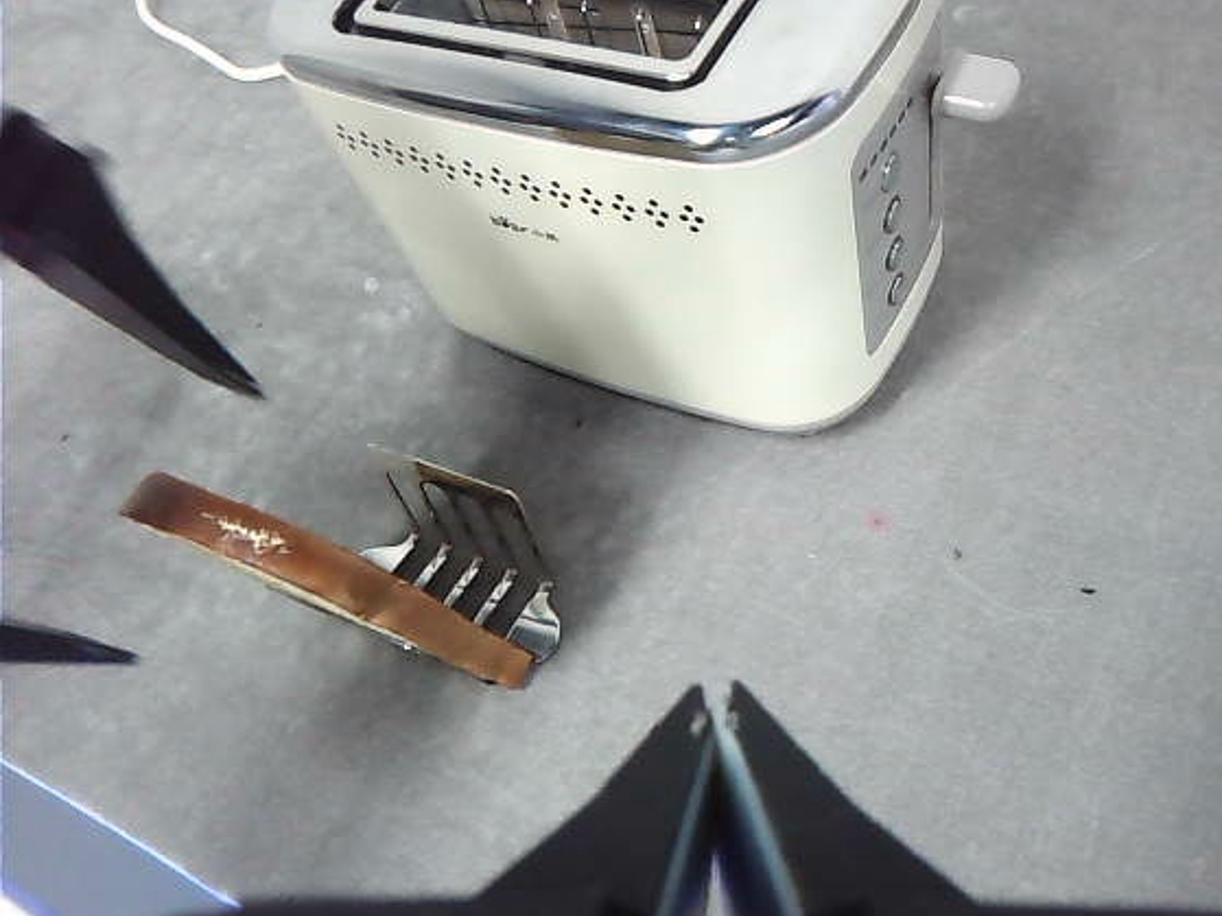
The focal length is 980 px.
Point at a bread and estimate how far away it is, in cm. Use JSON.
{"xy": [289, 556], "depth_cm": 29.7}
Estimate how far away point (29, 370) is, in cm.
58.1
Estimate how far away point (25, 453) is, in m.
0.55
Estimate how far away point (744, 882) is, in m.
0.10
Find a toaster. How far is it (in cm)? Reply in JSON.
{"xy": [672, 200], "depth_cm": 33.2}
